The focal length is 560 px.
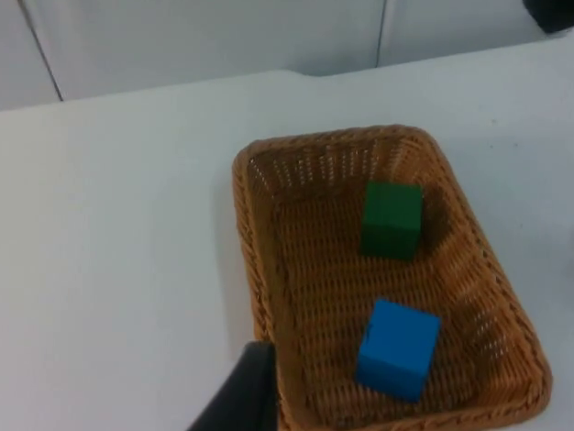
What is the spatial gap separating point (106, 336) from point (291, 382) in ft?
0.559

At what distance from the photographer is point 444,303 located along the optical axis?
1.565ft

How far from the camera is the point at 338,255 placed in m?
0.511

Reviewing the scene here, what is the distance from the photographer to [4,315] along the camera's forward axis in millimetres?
487

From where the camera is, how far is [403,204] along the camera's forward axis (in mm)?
483

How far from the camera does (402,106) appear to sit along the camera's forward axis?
2.175 feet

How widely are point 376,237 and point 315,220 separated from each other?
2.89 inches

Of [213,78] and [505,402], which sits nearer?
[505,402]

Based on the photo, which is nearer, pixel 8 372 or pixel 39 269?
pixel 8 372

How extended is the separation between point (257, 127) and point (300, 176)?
0.121 m

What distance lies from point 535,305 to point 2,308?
0.462 m

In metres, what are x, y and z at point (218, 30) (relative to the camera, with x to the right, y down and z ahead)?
(-0.078, -0.212, 0.653)

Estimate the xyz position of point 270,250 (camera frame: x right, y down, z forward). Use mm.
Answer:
(-15, 31, 492)

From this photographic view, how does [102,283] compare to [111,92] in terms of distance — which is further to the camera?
[111,92]

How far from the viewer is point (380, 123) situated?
25.35 inches

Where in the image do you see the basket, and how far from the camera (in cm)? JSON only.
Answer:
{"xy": [247, 232], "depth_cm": 46.2}

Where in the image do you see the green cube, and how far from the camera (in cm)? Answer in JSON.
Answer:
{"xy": [391, 218], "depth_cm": 47.4}

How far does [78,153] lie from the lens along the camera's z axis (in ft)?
2.020

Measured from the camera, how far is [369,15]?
68.9cm
